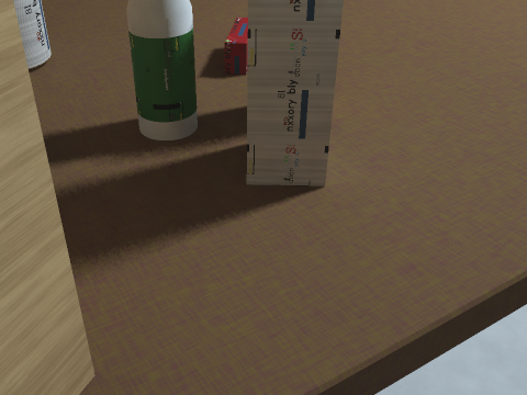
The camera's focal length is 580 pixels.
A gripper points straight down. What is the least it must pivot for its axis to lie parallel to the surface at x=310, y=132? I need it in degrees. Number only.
0
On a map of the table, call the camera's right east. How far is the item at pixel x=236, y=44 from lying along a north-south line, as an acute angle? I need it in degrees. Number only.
6
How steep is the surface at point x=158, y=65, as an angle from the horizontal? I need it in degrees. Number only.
90
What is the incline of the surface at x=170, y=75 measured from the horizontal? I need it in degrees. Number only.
90
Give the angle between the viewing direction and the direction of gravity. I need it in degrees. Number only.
55
